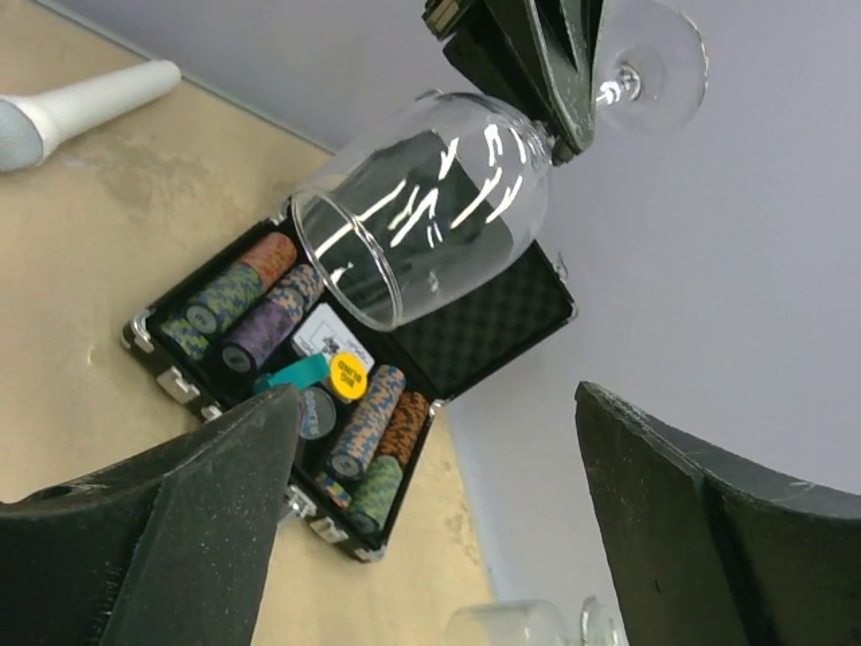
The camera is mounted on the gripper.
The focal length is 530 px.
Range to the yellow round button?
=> 54.9 cm.
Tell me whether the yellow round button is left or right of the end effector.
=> Left.
